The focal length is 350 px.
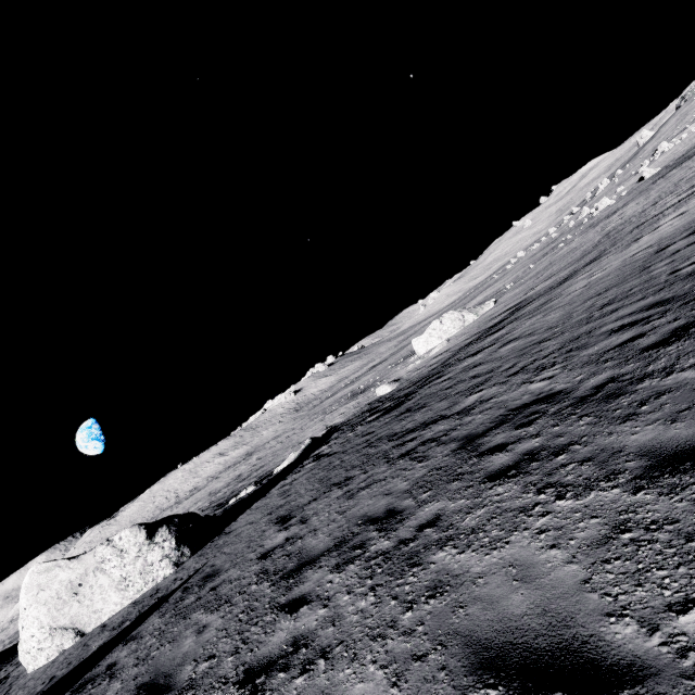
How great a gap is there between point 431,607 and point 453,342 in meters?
26.8

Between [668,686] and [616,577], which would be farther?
[616,577]

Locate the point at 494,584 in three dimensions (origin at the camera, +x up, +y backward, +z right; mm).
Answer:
(-2304, -3375, 1429)

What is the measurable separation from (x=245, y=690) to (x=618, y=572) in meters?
4.15

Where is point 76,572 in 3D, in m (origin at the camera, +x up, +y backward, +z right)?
(-7.36, -11.34, -8.84)

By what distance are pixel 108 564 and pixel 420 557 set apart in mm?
12417

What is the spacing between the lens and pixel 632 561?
2787mm

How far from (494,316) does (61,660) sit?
2891 cm

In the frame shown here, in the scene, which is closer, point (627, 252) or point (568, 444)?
point (568, 444)

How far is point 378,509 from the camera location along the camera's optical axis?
22.1 feet

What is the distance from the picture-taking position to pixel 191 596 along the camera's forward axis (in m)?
8.26

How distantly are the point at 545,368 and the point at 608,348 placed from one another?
5.11ft

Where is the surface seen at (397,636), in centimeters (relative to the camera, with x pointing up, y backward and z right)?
(-288, -345, 50)

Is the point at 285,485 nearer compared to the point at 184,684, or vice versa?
the point at 184,684

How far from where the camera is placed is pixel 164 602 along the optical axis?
30.3 ft

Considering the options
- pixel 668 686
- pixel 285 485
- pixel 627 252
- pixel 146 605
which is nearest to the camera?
pixel 668 686

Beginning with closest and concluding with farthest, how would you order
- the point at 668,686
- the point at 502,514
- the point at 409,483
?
1. the point at 668,686
2. the point at 502,514
3. the point at 409,483

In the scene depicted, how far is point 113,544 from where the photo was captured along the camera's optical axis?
1191cm

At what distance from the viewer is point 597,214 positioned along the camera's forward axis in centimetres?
4772

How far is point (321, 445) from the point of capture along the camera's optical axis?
21.6 meters

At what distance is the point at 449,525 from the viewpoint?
481 cm

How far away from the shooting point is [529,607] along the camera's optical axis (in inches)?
116

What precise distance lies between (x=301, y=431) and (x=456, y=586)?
133ft
